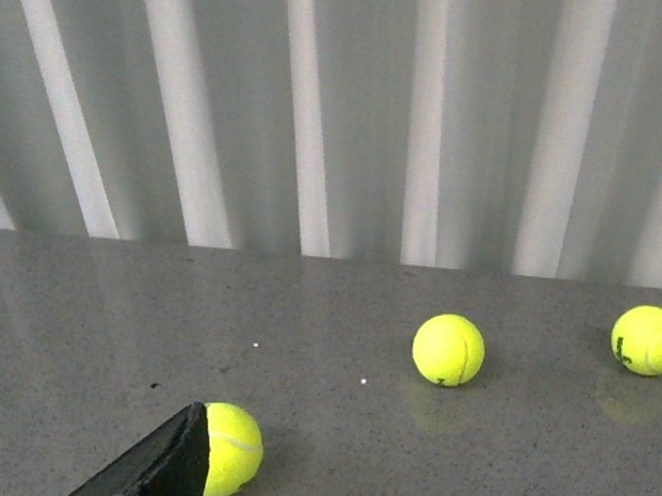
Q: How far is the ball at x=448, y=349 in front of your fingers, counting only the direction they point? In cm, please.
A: 35.7
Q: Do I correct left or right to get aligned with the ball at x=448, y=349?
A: right
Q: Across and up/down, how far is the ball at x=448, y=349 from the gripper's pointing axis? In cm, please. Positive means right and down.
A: [4.7, 22.7]
